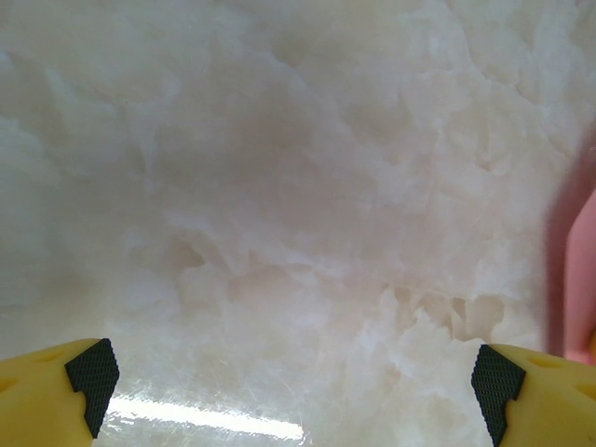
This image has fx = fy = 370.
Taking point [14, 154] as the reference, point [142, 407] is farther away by 2.0 centimetres.
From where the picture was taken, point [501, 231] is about 18.7 centimetres away.
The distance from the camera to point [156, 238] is 12.0 centimetres.
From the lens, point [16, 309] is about 10.6 centimetres away.
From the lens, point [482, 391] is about 9.1 centimetres away.
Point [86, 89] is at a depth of 10.8 centimetres.
